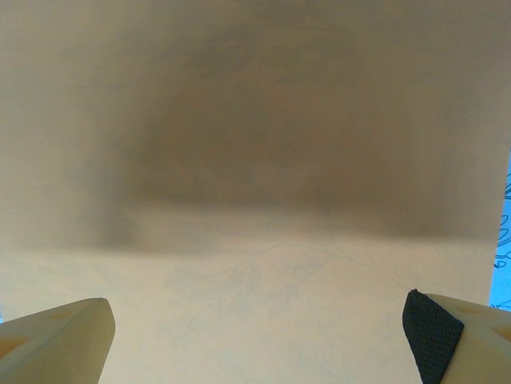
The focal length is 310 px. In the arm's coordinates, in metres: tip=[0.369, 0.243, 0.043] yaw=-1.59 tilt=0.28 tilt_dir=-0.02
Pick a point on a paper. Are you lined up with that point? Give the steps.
Paper: at (255, 264)
Going straight down, the gripper lands at: (260, 271)
Gap right in the image ≈ -0.002 m
Gap up in the image ≈ 0.003 m
Image right, in the arm's axes = (cos(yaw), sin(yaw)) = (cos(-1.59), sin(-1.59)) = (-0.019, -1.000)
Image up, in the arm's axes = (-sin(yaw), cos(yaw)) = (1.000, -0.019)
Move = gap right × image right + gap up × image up = -0.002 × (-0.019, -1.000) + 0.003 × (1.000, -0.019) = (0.003, 0.002) m
Goal = tip + move = (0.369, 0.243) + (0.003, 0.002) = (0.372, 0.245) m
Distance to move = √(0.003² + 0.002²) = 0.004 m
Lined up (within 0.02 m)? 0.004 < 0.02, so yes
